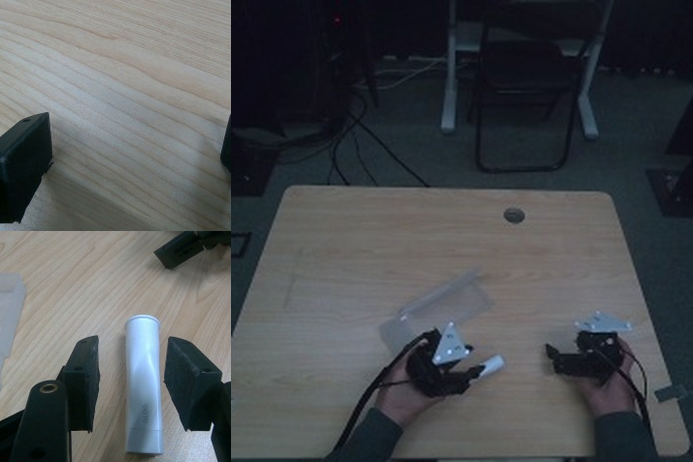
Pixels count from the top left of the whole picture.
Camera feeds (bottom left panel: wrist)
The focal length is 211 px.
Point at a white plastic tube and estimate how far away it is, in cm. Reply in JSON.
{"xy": [143, 386], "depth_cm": 12.5}
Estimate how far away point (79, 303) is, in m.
0.188
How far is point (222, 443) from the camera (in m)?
0.069
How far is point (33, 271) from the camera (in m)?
0.211
